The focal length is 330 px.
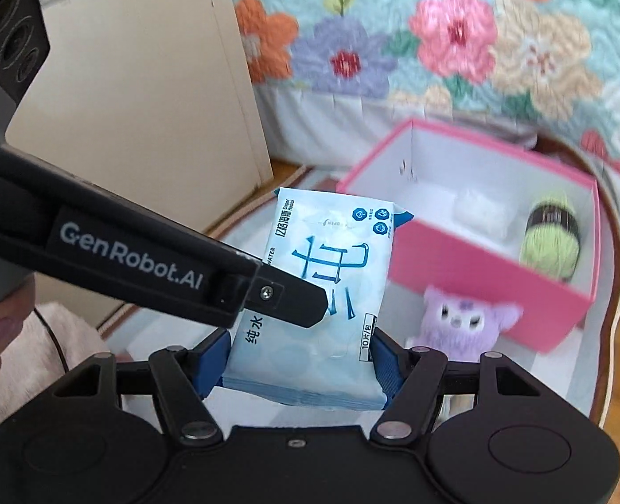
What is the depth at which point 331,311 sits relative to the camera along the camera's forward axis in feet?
0.45

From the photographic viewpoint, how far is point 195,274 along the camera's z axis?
67 millimetres

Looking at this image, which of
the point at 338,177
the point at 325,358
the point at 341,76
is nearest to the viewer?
the point at 325,358

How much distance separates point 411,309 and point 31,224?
0.36 metres

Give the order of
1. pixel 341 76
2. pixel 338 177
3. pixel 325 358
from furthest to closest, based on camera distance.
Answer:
pixel 338 177
pixel 341 76
pixel 325 358

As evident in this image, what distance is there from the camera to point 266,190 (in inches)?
21.69

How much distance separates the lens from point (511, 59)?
0.31 metres

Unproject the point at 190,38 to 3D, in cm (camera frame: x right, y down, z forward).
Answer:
(-14.9, -27.5, 33.9)

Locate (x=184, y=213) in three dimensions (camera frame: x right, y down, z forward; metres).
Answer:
(-0.180, -0.056, 0.448)

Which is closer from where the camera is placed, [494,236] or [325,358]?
[325,358]

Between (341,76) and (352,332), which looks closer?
(352,332)

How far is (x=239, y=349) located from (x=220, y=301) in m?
0.06

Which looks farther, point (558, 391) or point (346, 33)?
point (346, 33)

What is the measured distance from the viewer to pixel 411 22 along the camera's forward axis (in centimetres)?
39.7

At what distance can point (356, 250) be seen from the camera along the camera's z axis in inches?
5.86

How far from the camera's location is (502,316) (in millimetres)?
263

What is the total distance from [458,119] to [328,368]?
0.46 meters

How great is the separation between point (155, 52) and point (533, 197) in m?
0.52

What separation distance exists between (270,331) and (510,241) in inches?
15.43

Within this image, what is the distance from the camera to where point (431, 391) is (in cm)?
7.1

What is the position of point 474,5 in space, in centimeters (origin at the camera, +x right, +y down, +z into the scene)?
(21.8, -32.2, 30.0)

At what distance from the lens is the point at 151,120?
1.149ft

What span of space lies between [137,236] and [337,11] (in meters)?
0.49
